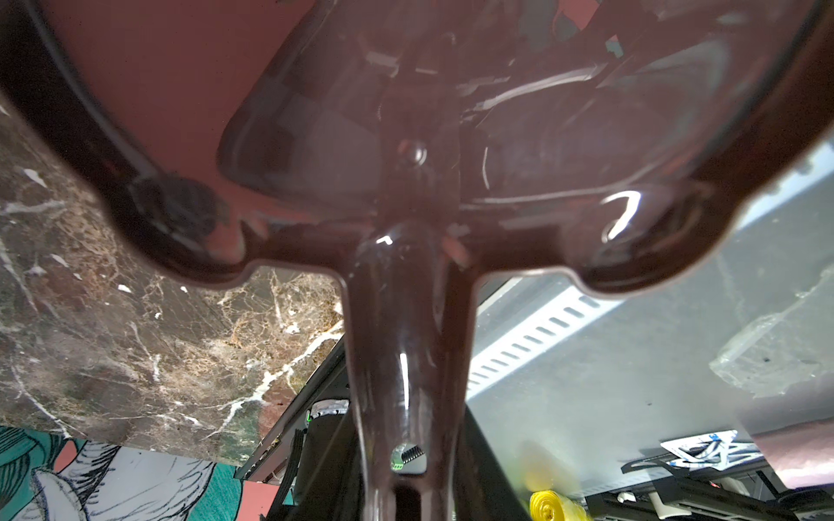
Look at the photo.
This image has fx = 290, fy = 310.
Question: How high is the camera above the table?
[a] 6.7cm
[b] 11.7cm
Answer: b

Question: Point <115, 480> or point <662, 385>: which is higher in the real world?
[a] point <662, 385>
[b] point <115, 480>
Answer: b

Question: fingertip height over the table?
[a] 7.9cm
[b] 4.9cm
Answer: a

